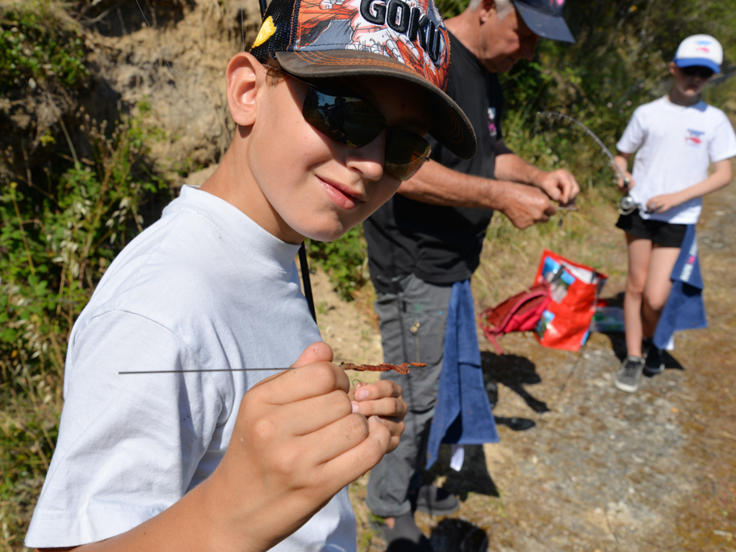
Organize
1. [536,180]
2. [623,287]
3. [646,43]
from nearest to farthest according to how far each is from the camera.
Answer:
[536,180]
[623,287]
[646,43]

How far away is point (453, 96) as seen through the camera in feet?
7.67

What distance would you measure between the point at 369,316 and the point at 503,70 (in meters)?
2.58

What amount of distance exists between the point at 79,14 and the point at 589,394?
502 centimetres

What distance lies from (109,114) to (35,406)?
7.65ft

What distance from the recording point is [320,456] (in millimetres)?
711

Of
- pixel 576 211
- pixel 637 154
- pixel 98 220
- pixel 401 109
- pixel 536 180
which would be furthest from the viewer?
pixel 576 211

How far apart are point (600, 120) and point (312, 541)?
8.59 metres

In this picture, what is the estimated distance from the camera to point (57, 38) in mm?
3451

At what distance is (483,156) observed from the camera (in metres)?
2.62

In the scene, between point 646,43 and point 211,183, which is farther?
point 646,43

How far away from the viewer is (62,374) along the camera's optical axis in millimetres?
3007

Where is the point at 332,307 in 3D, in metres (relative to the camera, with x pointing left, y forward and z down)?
(0.33, 4.71, 0.29)

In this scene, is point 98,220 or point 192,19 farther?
point 192,19

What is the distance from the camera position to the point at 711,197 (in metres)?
9.24

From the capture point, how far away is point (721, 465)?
142 inches

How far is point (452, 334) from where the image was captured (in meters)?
2.70

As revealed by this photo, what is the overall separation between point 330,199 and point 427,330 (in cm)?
171

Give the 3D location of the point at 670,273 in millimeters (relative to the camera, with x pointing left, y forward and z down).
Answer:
(-2460, 4181, -16)

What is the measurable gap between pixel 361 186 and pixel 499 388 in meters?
3.59

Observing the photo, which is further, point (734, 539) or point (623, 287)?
point (623, 287)

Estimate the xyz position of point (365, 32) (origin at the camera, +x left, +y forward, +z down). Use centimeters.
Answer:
(0, 102, -49)

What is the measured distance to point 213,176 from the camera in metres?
1.21
